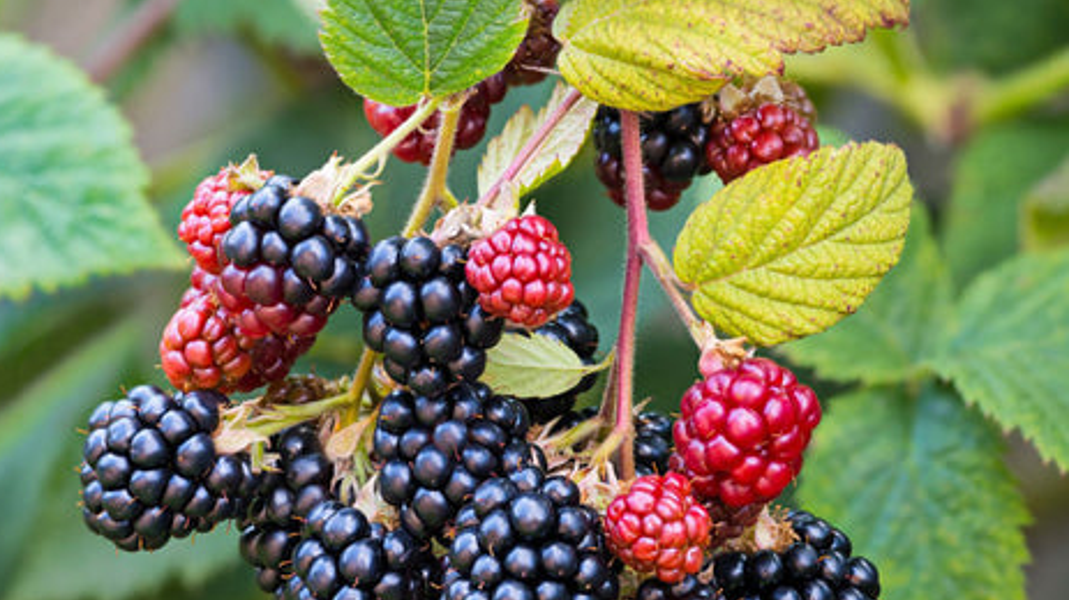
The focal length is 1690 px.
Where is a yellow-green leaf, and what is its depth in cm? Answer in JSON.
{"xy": [797, 241], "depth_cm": 21.0}
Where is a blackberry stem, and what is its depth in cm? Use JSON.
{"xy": [629, 301], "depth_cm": 21.6}
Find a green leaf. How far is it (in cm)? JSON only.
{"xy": [929, 531], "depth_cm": 27.1}
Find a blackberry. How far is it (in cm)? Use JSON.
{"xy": [527, 580], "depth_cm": 19.8}
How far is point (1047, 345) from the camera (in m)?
0.290
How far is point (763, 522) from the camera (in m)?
0.215
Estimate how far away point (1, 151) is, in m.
0.324
